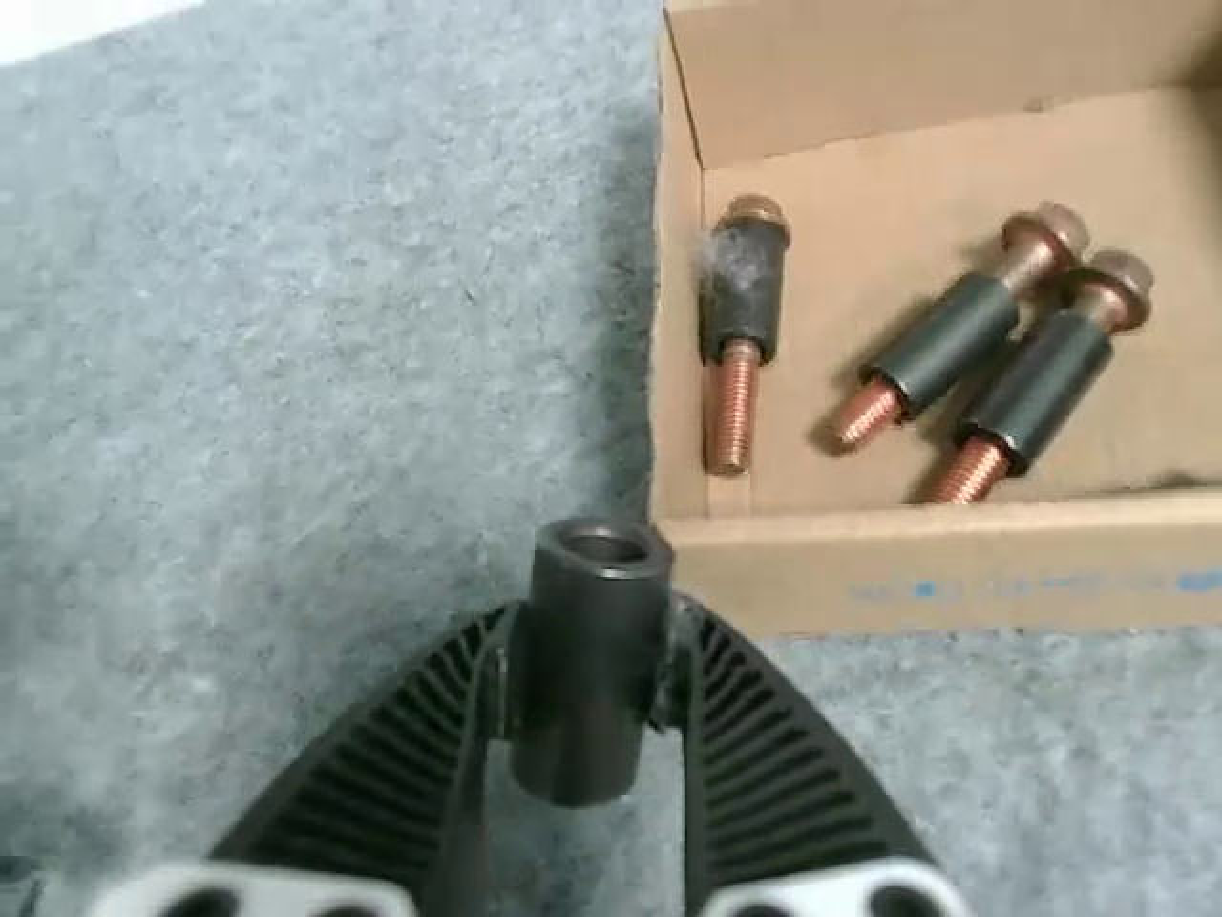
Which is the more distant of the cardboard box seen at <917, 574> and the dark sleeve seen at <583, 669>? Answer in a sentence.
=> Of the cardboard box seen at <917, 574> and the dark sleeve seen at <583, 669>, the camera is farther from the cardboard box.
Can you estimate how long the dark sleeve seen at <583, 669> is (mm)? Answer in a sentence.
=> The longest side of the dark sleeve seen at <583, 669> is approximately 40 mm.
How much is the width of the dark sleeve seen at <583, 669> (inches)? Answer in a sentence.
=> The width across the dark sleeve seen at <583, 669> works out to 0.9 in.
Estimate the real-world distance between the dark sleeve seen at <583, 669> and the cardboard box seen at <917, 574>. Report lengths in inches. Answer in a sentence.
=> The distance separating the dark sleeve seen at <583, 669> and the cardboard box seen at <917, 574> is roughly 2.5 in.
